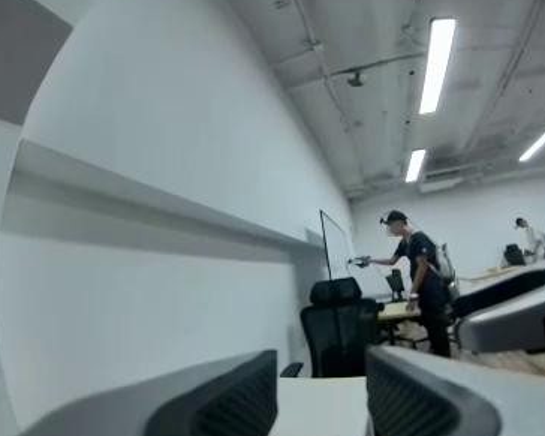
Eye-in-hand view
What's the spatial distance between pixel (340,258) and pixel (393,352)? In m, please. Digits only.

2.13

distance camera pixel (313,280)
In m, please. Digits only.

2.14

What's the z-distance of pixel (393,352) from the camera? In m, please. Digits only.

0.08

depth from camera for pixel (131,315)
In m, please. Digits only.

0.64

